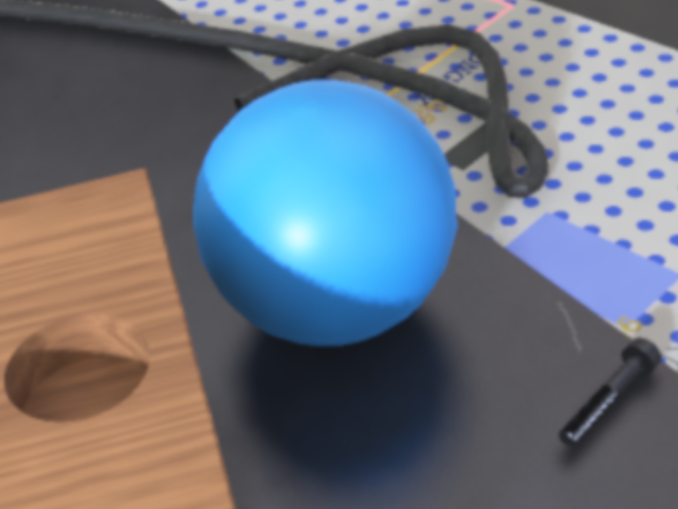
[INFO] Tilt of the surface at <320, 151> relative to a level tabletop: 24°
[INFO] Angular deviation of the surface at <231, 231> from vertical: 27°
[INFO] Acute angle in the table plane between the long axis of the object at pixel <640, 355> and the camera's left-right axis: 50°
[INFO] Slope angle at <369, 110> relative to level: 23°
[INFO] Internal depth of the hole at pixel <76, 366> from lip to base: 1 cm
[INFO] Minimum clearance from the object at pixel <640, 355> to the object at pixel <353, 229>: 4 cm
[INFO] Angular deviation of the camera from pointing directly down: 49°
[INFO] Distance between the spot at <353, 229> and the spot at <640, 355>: 7 cm
